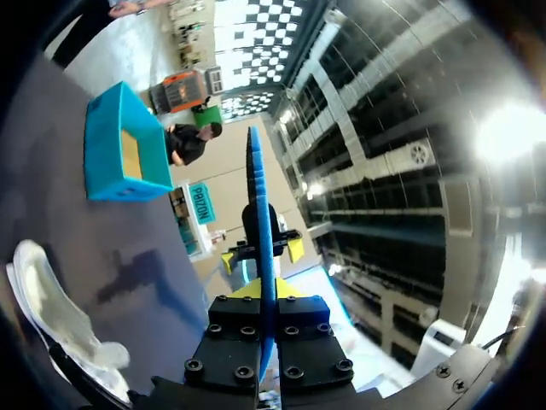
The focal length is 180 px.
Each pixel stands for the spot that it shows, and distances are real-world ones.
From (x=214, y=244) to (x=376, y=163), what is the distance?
4.927 metres

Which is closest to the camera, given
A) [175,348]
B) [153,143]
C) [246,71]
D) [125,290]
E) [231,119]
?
[125,290]

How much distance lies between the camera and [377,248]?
17.382 ft

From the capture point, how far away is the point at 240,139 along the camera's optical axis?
98.47 inches

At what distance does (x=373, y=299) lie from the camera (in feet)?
17.909

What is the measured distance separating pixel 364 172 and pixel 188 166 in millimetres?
5044

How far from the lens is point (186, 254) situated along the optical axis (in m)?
0.920

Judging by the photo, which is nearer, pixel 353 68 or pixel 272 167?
pixel 272 167

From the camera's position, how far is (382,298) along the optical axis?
497.6cm

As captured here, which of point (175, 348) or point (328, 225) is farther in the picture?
point (328, 225)

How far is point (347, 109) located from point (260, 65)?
4.169 m

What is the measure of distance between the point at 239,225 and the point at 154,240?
167.9 centimetres

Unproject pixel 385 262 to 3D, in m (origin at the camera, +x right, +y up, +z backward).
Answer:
(3.816, -1.782, -4.998)

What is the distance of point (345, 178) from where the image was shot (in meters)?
5.972

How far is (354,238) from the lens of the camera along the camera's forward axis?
246.86 inches

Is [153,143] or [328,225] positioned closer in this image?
[153,143]

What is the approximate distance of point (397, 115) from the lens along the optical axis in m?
3.575

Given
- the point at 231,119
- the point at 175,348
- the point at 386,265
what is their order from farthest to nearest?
the point at 231,119 > the point at 386,265 > the point at 175,348

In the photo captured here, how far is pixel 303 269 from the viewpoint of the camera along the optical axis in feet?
7.248

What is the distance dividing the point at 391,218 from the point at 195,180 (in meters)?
5.480

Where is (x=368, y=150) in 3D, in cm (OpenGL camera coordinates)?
(306.8, 186.0, -492.4)

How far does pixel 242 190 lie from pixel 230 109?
6.979 metres

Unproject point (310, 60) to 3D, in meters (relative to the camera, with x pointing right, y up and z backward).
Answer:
(1.513, 5.702, -5.024)
